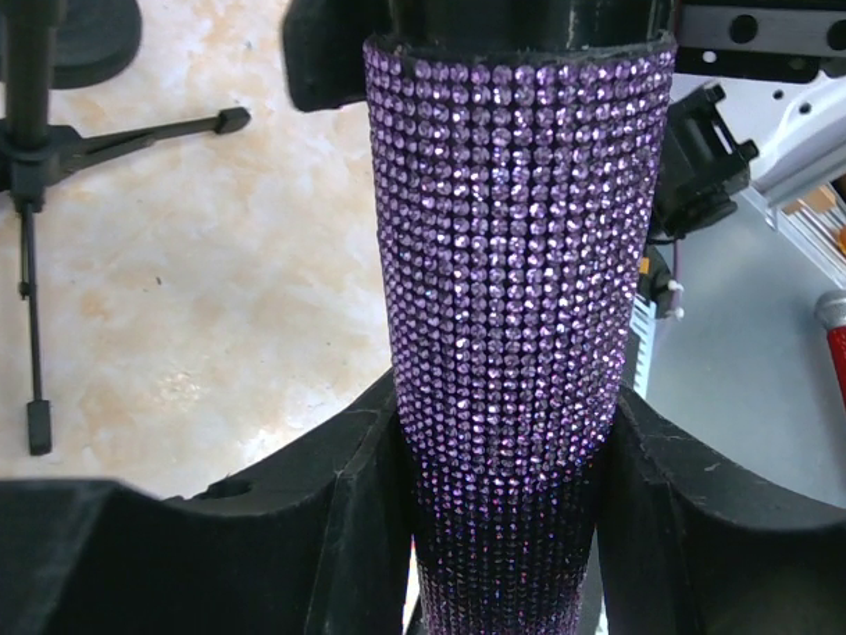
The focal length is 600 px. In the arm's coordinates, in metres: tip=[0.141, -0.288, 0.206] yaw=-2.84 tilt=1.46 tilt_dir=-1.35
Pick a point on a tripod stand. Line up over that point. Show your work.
Tripod stand: pixel (27, 164)
Going straight down, the gripper lands at: (502, 379)
Gap right in the image: about -0.141 m
Gap up in the image: about 0.115 m
Image right, in the arm's axes = (cos(yaw), sin(yaw)) = (cos(-2.84), sin(-2.84)) = (-0.955, -0.297)
Image up, in the arm's axes = (-sin(yaw), cos(yaw)) = (0.297, -0.955)
Move = gap right * image right + gap up * image up = -0.141 * (-0.955, -0.297) + 0.115 * (0.297, -0.955) = (0.169, -0.068) m
Goal = tip + move = (0.141, -0.288) + (0.169, -0.068) = (0.310, -0.356) m
Distance to move = sqrt(0.169^2 + (-0.068)^2) = 0.182 m
Lined up to begin with (within 0.02 m)? 0.182 >= 0.02, so no
